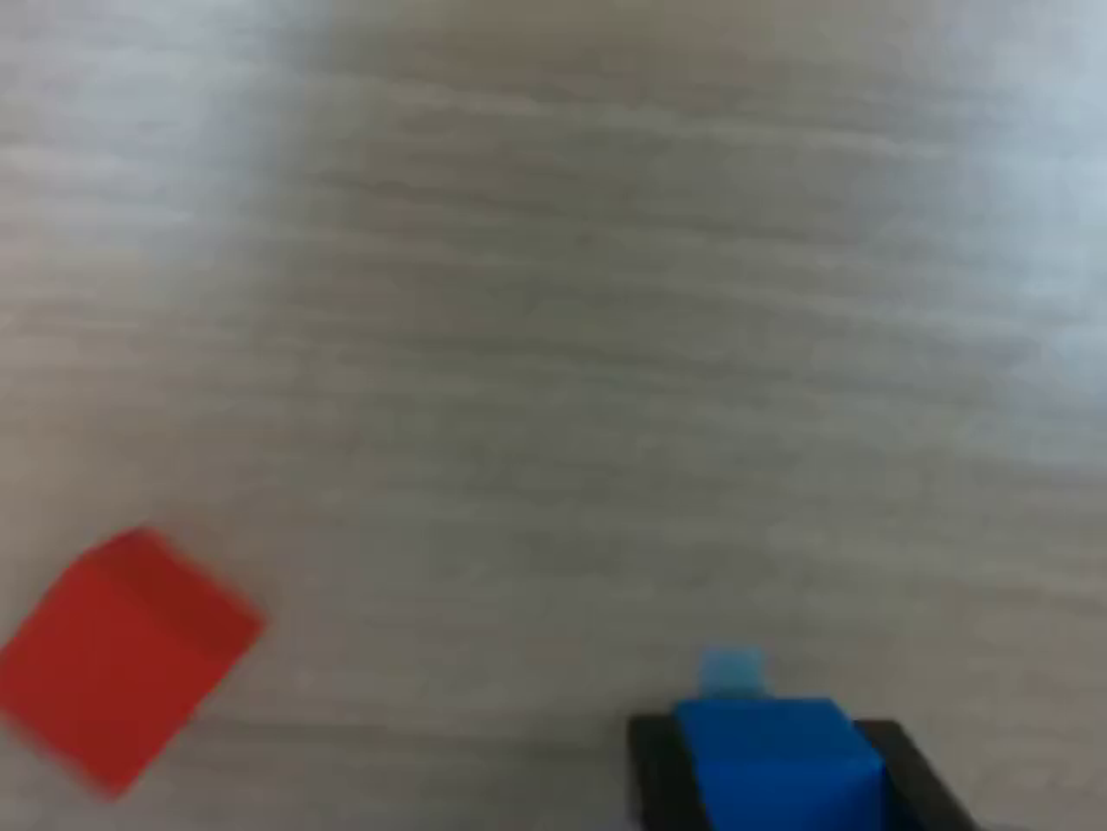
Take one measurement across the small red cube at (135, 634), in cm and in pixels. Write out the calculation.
Real size ≈ 3.3 cm
Endpoints: (43, 743), (194, 565)
Size in the image = sqrt((194 - 43)^2 + (743 - 565)^2) = 233 px
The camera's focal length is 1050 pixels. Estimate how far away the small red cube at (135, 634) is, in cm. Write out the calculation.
Distance from the camera = focal length * real size / size in the image = 1050 * 3.3 / 233 = 14.9 cm
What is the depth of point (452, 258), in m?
0.17
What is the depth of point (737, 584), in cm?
17.5
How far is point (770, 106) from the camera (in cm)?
16.9
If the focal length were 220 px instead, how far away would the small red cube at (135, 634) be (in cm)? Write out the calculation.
Distance from the camera = focal length * real size / size in the image = 220 * 3.3 / 233 = 3.1 cm
